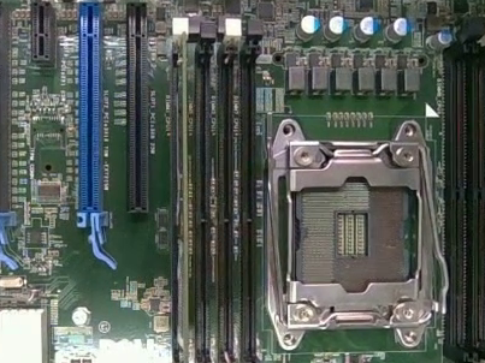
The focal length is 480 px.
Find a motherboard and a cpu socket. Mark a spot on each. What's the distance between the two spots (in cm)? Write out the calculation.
Motherboard: at (236, 140), depth ≈ 21.6 cm
Cpu socket: at (353, 244), depth ≈ 21.6 cm
Gap in the image plane ≈ 7.2 cm
Depth gap = 21.6 − 21.6 = 0.0 cm
Distance = √(gap in the image plane² + depth gap²) = √(7.2² + 0.0²) = 7.2 cm
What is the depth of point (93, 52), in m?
0.21
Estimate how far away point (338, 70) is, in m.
0.21
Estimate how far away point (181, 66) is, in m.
0.20
